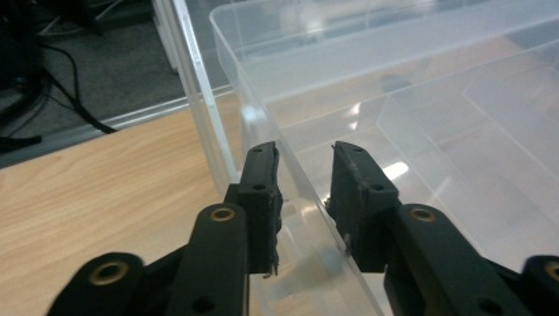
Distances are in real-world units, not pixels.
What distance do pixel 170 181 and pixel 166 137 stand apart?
6.2 centimetres

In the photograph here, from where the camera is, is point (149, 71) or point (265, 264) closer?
point (265, 264)

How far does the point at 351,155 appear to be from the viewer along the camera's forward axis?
0.321ft

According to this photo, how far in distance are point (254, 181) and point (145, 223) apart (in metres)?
0.252

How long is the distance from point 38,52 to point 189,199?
1.493m

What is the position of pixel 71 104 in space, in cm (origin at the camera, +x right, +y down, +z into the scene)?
(-83.3, -21.4, 117.6)

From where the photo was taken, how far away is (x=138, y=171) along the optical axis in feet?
1.069

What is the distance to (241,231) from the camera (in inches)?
2.62

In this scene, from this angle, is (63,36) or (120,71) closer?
(120,71)

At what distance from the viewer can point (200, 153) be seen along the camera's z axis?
0.343 m

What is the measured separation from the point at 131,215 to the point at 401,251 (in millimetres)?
291

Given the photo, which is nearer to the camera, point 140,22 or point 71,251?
point 71,251

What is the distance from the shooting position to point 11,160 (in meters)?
1.018

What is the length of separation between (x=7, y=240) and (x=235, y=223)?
331 millimetres

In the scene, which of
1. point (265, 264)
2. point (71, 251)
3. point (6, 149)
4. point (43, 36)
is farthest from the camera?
point (43, 36)

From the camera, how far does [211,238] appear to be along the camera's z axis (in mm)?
64

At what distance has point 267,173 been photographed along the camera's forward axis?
0.088 metres

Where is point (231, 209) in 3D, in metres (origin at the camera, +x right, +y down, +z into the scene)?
(-0.012, 0.013, 0.074)

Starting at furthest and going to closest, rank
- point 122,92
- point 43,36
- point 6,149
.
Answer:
point 43,36
point 122,92
point 6,149

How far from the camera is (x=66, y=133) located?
109.4 cm

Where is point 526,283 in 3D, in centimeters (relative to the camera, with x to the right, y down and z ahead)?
(4.9, 2.5, 5.9)

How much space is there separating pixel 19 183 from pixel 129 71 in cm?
113.6

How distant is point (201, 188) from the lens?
1.042ft
